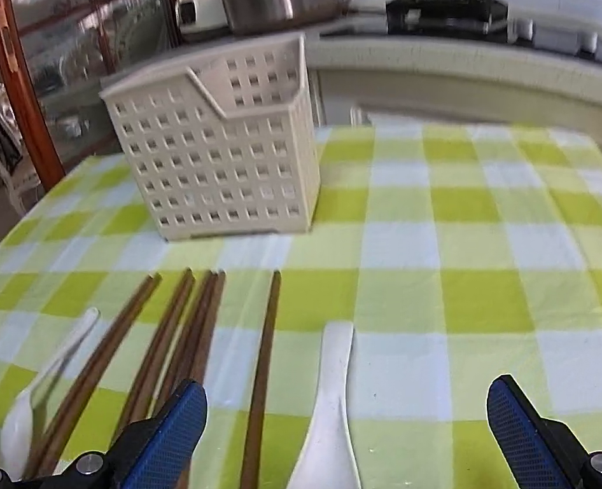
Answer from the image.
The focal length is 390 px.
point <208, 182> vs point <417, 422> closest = point <417, 422>
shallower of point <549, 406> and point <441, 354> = point <549, 406>
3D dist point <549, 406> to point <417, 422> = 7.2 cm
